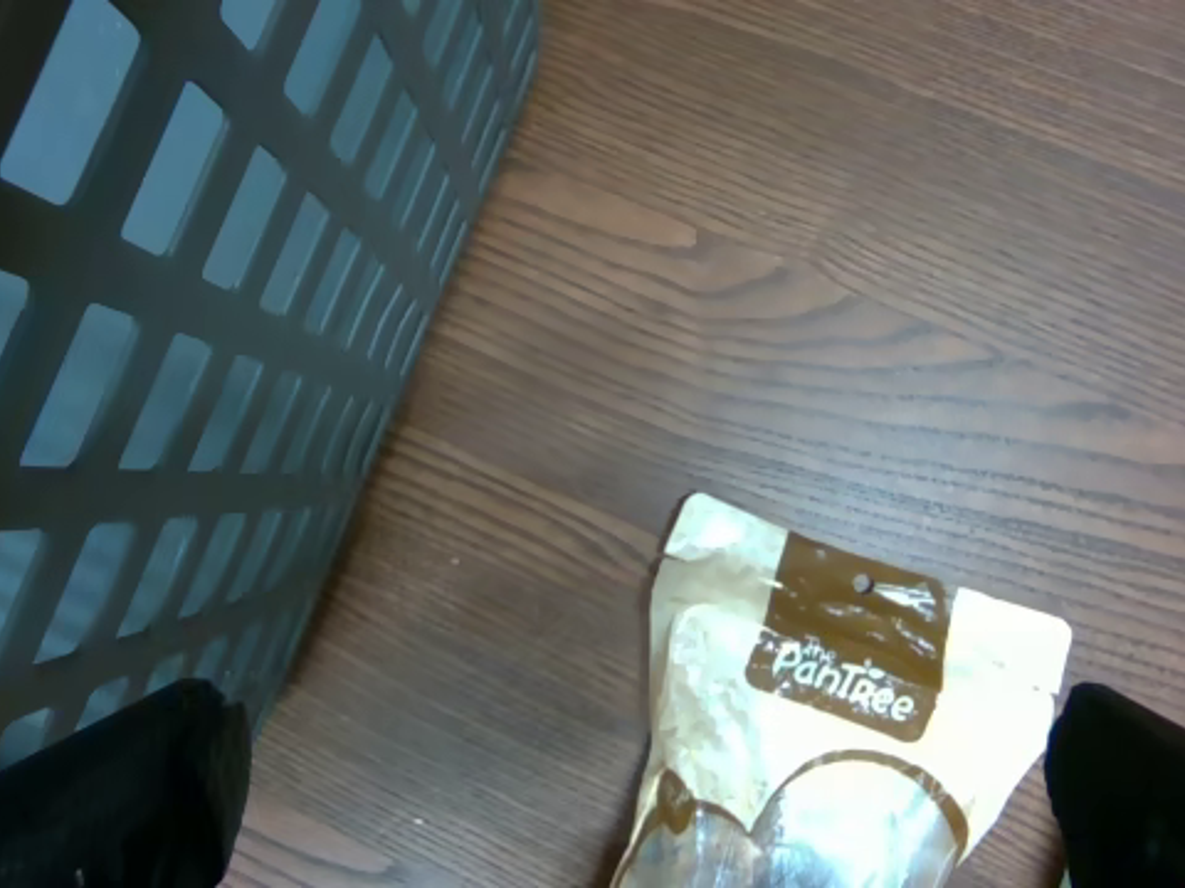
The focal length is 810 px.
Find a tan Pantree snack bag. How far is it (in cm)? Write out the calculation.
Location: (850, 704)
Edge pixels: (653, 689), (1017, 780)
Size in the image = √((1017 - 653)² + (780 - 689)²) = 375 px
Actual size ≈ 14.2 cm
Distance = focal length · actual size / size in the image = 810 · 14.2 / 375 = 30.7 cm
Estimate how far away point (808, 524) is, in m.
0.322
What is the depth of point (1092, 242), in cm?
32.4
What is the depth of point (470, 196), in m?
0.303
